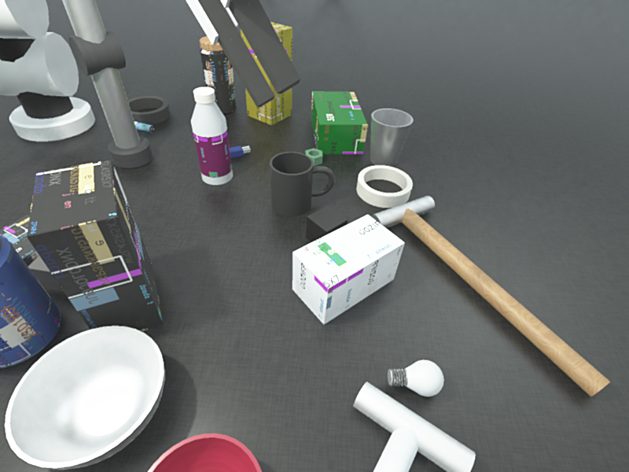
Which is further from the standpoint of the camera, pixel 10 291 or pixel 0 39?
pixel 0 39

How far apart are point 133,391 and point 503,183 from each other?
0.67 meters

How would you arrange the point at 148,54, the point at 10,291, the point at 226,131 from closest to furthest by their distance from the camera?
the point at 10,291, the point at 226,131, the point at 148,54

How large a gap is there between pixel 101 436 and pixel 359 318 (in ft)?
0.94

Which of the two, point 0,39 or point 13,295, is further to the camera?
point 0,39

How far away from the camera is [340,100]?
76.4 cm

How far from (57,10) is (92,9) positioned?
50.81 inches

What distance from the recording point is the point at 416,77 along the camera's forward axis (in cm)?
107.0

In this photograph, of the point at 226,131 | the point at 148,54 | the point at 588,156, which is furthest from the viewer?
the point at 148,54

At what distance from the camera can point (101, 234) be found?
0.31 metres

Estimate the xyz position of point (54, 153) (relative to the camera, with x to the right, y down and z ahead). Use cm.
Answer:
(-48.8, -15.4, 67.5)

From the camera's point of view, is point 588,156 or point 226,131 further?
point 588,156

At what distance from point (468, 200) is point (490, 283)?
0.21m

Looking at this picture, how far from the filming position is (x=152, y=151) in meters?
0.70

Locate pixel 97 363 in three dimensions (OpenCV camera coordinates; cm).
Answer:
(-22.1, 13.0, 36.7)

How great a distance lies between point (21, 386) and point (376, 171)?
1.834 ft

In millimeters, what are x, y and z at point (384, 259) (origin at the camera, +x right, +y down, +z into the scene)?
(85, 29, 435)

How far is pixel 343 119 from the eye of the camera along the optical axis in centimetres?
69.9

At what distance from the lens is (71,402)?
348 millimetres

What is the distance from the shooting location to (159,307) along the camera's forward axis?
428 millimetres

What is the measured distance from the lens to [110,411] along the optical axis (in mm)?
346

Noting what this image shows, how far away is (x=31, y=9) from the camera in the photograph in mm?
535

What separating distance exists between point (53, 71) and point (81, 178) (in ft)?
1.49
